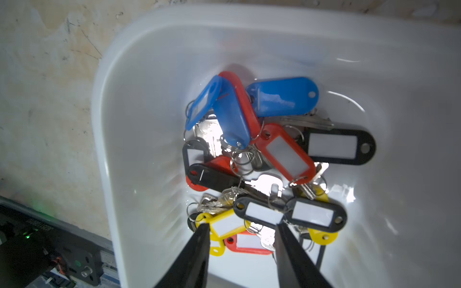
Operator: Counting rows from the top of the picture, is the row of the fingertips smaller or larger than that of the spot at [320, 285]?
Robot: The row number is smaller for the fingertips.
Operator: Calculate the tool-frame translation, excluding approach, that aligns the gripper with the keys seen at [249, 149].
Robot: The gripper should go 9 millimeters right and 31 millimeters up.
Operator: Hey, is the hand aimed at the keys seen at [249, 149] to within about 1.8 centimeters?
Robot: No.
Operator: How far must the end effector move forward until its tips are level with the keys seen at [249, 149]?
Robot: Something like 40 millimeters.
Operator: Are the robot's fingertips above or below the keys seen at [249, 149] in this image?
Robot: In the image, the robot's fingertips are below the keys seen at [249, 149].
